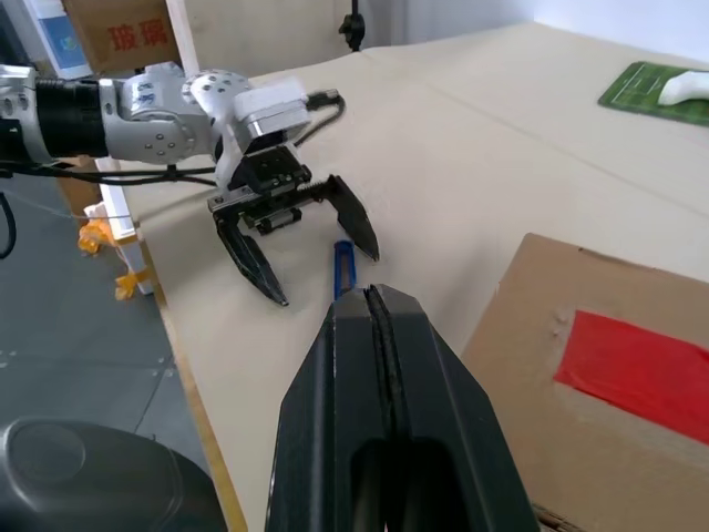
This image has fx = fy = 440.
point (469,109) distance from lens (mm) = 540
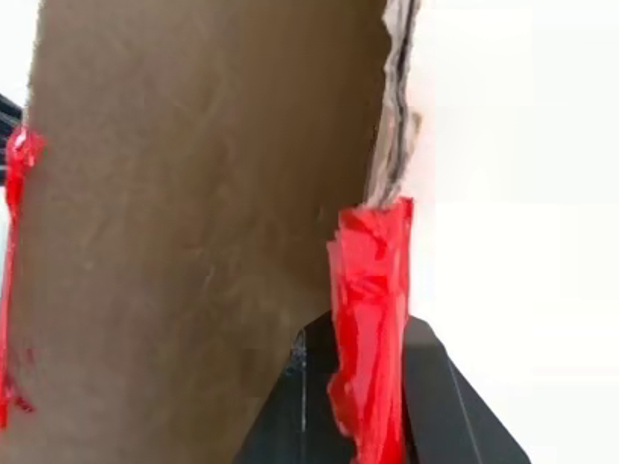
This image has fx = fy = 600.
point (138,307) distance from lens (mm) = 93
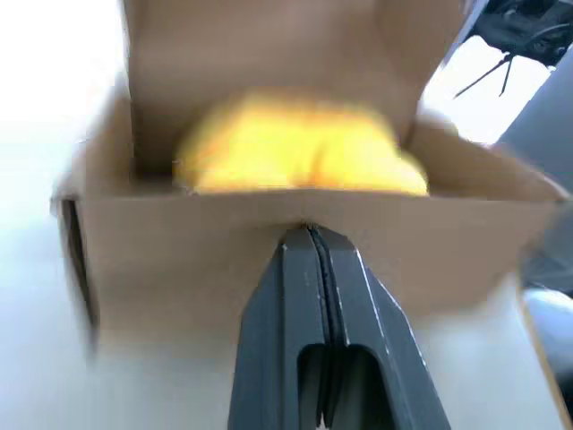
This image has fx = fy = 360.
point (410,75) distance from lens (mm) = 193
